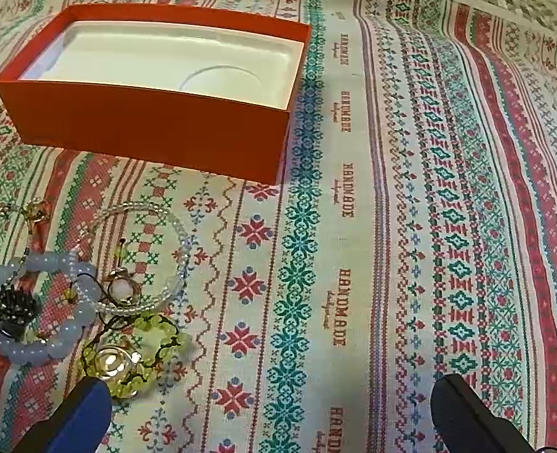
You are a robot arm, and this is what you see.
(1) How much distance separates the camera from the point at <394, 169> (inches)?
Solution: roughly 9.3 inches
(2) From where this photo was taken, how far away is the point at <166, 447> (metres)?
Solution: roughly 0.145 metres
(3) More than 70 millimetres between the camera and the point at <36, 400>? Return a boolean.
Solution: true
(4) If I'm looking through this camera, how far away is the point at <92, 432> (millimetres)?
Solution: roughly 82 millimetres
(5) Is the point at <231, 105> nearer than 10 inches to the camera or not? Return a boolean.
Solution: true
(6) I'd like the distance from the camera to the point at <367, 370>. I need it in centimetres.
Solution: roughly 17.3 centimetres
